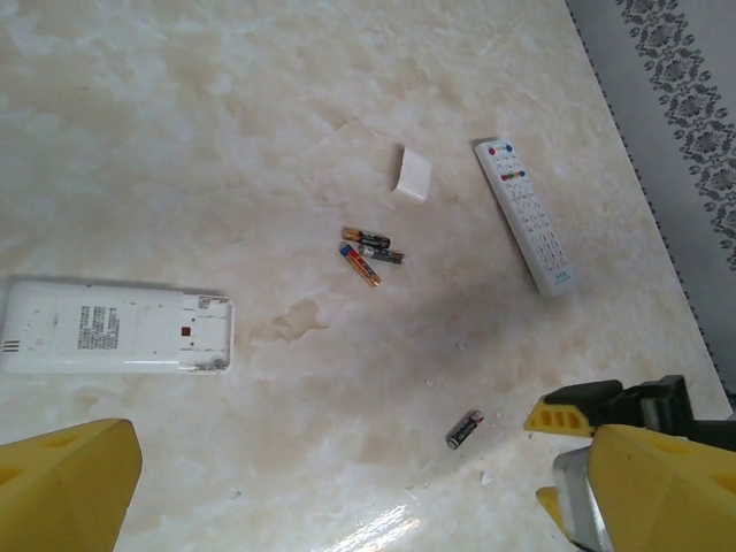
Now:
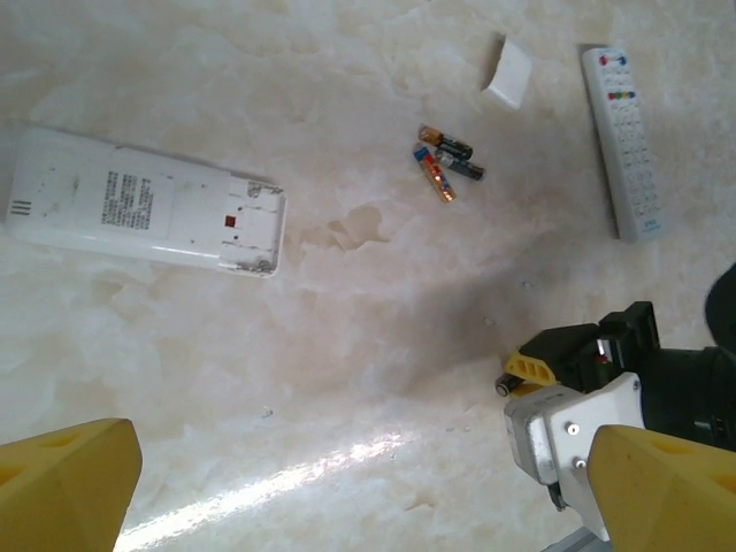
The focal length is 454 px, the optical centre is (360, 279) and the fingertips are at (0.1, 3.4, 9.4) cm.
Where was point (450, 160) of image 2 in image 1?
[371, 251]
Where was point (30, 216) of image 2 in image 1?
[19, 352]
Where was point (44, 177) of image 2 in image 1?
[29, 319]
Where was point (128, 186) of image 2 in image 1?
[98, 316]
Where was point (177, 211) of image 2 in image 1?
[140, 330]
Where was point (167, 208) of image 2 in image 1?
[131, 329]
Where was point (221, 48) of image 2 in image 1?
[168, 195]
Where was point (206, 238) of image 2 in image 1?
[166, 348]
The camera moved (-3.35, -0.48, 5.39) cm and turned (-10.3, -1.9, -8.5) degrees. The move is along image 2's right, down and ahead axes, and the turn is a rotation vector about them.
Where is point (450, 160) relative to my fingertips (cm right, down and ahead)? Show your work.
Same point in image 1: (371, 251)
Lens distortion: small
With the camera's turn undone = (371, 251) rotated by (10.3, 1.9, 8.5) degrees = (397, 171)
Parallax in x = 397 − 450 = -53 px
Pixels from centre = 397 − 360 = 37 px
Depth = (focal length × move right − pixels from centre × move ahead) ÷ parallax = (454 × (-3.35) − 37 × 5.39) ÷ (-53) = (-1520.9 − 199.43) ÷ (-53) = -1720.33 ÷ (-53) = 32.5 cm
Right of the camera = (x − centre x) × depth ÷ focal length = (450 − 360) × 32.5 ÷ 454 = 6.4 cm
Down from the camera = (y − centre y) × depth ÷ focal length = (160 − 279) × 32.5 ÷ 454 = -8.5 cm
Offset = (right, down, depth) − fingertips = (6.4, -8.5, 32.5) − (0.1, 3.4, 9.4) = (6.3, -11.9, 23.1) cm
Between the fingers? no
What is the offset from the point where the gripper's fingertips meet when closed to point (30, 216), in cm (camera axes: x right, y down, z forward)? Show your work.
Same point in image 1: (19, 352)
Lens distortion: small, but the point shifts too little to triangulate reliably
Depth ≈ 20.0 cm
Right of the camera ≈ -14.8 cm
Down from the camera ≈ -2.8 cm
Offset = (right, down, depth) − fingertips = (-14.8, -2.8, 20.0) − (0.1, 3.4, 9.4) = (-14.9, -6.2, 10.6) cm
Between the fingers? no
